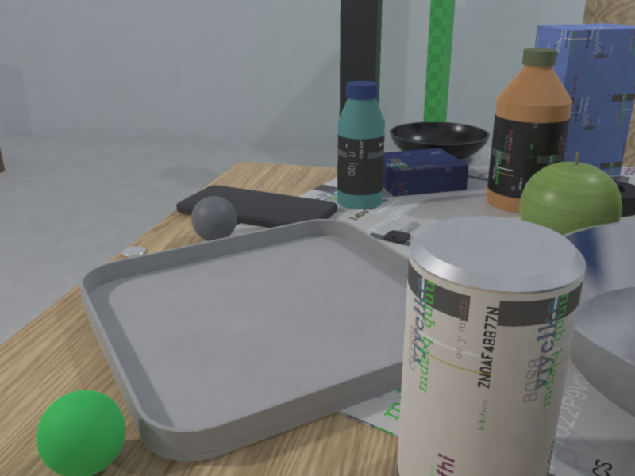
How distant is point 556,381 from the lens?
23.7 cm

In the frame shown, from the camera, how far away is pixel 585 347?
0.33 metres

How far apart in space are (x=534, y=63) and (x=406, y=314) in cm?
41.0

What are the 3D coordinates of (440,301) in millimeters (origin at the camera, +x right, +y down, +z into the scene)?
(45, 23, 227)

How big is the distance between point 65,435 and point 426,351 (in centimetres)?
16.4

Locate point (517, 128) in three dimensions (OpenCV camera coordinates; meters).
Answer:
(0.188, -0.102, 0.586)

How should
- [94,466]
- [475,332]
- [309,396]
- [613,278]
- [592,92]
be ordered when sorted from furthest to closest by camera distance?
[592,92] > [613,278] > [309,396] > [94,466] > [475,332]

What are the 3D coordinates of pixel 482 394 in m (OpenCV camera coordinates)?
(0.061, 0.058, 0.231)

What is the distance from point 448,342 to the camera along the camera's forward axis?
230 mm

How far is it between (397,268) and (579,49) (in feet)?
1.11

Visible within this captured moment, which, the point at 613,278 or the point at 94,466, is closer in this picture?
the point at 94,466

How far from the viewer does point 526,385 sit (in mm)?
229

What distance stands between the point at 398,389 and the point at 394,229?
0.24 meters

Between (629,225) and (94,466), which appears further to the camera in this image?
(629,225)

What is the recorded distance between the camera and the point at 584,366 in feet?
1.15

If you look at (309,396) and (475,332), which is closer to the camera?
(475,332)

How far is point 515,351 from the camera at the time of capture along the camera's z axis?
0.731 feet

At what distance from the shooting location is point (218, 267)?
1.632ft

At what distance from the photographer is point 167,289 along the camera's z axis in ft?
1.52

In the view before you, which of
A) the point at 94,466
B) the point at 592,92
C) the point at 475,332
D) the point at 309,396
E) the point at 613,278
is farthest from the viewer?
the point at 592,92

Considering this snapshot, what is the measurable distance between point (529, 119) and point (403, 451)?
0.40 metres

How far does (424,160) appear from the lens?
2.247 ft

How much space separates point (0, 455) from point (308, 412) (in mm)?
155
